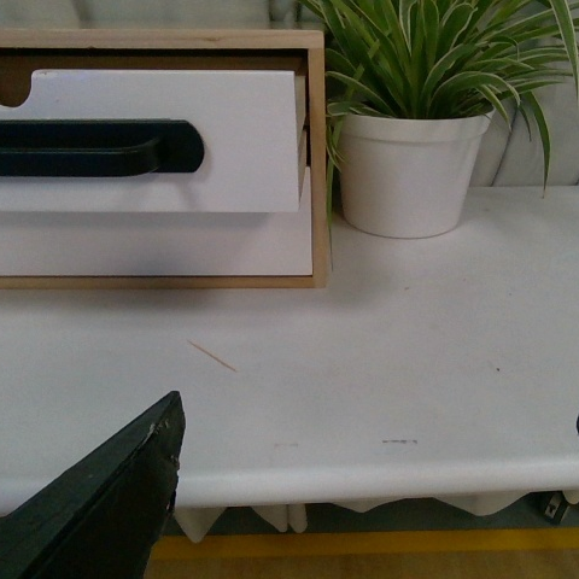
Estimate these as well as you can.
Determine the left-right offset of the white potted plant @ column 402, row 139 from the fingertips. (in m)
right by 0.060
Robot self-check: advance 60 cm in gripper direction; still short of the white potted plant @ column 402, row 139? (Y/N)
N
